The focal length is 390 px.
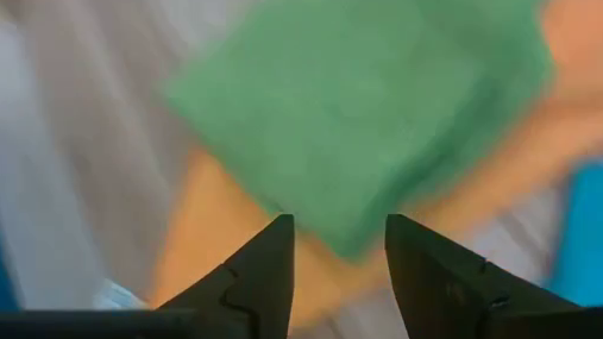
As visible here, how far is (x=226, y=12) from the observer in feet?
0.671

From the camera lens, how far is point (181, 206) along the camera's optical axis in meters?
0.172

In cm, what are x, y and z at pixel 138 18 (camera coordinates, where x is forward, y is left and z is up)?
(21.6, 9.2, 8.5)

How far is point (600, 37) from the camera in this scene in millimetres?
154

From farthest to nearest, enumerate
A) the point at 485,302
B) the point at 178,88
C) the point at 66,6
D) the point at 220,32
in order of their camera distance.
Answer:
1. the point at 66,6
2. the point at 220,32
3. the point at 178,88
4. the point at 485,302

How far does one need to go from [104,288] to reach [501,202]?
17.3 cm

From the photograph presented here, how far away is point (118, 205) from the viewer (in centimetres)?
18.6

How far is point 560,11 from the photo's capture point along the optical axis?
16.1 centimetres

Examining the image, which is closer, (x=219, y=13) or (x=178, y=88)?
(x=178, y=88)

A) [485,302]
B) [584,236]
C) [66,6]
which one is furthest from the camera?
[66,6]

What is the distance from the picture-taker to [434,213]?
152mm

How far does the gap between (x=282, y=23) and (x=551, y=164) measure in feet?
0.410

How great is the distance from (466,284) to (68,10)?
262mm

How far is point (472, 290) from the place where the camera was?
0.064 m

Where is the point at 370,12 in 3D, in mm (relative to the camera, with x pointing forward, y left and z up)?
(166, -30, 68)

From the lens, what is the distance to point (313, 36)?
16.9 cm

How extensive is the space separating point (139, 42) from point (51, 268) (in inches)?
4.87

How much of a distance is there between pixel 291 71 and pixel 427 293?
4.48 inches

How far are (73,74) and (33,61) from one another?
0.032 m

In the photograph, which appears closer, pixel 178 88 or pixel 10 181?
pixel 178 88

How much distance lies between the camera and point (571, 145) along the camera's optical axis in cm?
14.6

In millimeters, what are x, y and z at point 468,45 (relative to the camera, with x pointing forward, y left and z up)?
(155, -68, 50)

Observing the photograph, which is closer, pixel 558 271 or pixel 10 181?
pixel 558 271
